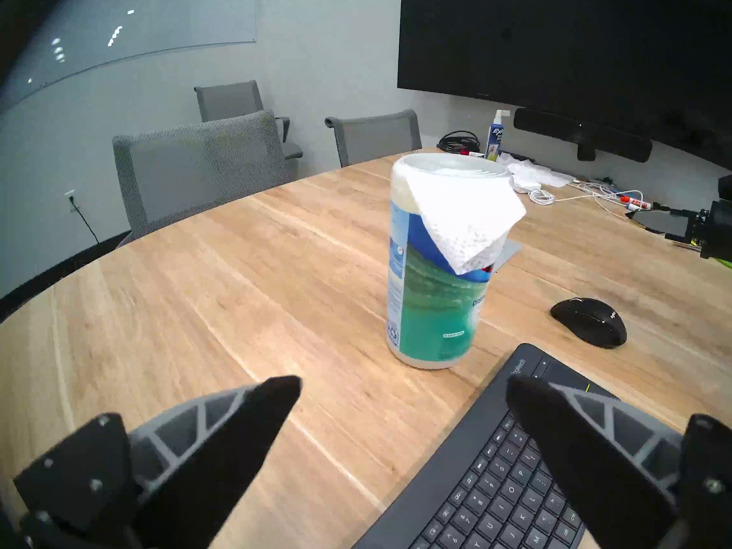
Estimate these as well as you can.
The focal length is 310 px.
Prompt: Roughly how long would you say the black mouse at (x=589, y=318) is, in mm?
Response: approximately 96 millimeters

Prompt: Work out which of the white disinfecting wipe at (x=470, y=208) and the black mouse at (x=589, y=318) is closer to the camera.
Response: the white disinfecting wipe

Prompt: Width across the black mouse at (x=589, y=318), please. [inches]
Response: approximately 2.4 inches

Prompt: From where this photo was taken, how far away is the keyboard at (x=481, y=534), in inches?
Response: approximately 8.4 inches

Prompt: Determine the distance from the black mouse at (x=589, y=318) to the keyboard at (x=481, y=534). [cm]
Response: approximately 30.6 centimeters

